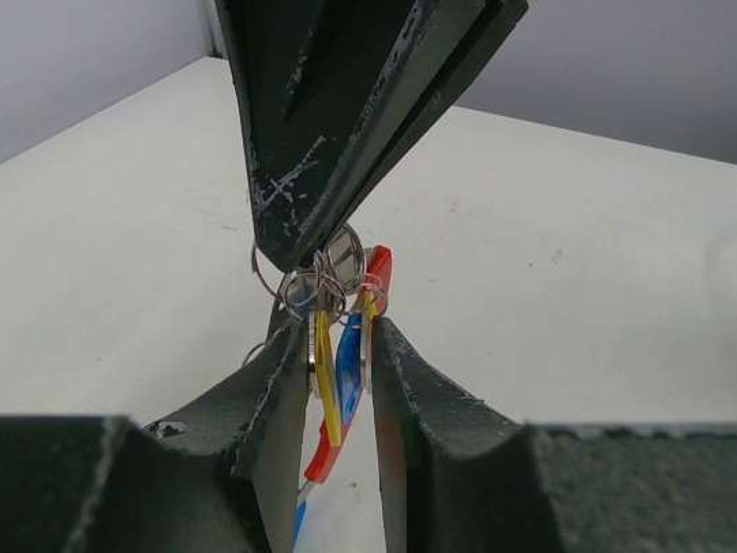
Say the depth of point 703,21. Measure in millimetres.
496

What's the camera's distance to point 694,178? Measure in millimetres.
490

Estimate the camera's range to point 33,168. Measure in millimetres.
518

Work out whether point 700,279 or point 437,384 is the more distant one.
point 700,279

